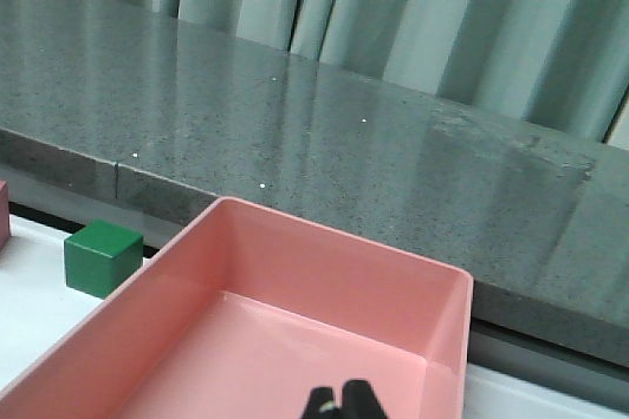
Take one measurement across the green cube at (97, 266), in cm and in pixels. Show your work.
True size ≈ 6.5 cm
Opposite edges: (89, 292), (112, 224)
Size in pixels = sqrt((112 - 89)^2 + (292 - 224)^2) = 72 px
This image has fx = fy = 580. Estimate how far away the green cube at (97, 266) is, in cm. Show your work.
Depth = focal length * true size / size in pixels = 580 * 6.5 / 72 = 52.4 cm
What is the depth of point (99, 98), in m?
0.673
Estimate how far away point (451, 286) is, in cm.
51.0
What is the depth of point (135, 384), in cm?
43.9
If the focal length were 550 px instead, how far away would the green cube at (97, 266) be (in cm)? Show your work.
Depth = focal length * true size / size in pixels = 550 * 6.5 / 72 = 49.7 cm
